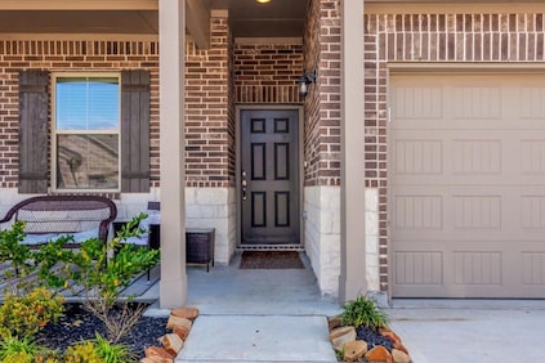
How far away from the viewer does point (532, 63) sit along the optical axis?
14.1 feet

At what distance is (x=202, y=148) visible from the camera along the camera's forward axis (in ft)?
19.3

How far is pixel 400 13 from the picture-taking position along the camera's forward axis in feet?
14.0

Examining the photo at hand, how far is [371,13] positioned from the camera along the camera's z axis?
4261 millimetres

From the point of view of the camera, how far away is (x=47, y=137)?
5.91 metres

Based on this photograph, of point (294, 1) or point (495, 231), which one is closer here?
point (495, 231)

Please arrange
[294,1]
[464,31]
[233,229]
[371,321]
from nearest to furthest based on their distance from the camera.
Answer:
[371,321] < [464,31] < [294,1] < [233,229]

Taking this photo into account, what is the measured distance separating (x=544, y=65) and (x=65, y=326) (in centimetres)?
454

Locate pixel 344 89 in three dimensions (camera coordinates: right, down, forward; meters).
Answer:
(0.60, -0.77, 3.99)

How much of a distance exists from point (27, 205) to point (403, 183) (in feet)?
14.0

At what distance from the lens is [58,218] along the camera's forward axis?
5626mm

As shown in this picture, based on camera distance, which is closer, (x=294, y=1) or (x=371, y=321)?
(x=371, y=321)

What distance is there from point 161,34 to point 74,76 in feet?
8.77

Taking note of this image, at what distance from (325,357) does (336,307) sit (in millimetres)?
1033

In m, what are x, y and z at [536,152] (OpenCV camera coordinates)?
(2.45, -0.27, 4.44)

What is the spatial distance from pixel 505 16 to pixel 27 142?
5.43 meters

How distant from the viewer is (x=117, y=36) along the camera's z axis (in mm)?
5852

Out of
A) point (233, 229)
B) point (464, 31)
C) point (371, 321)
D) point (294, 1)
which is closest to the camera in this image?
point (371, 321)

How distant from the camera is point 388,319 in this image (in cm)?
385

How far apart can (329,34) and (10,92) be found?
160 inches

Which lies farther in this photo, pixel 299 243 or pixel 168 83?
pixel 299 243

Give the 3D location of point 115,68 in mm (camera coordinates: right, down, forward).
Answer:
(-1952, -1400, 5937)

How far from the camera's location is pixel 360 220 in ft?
13.0
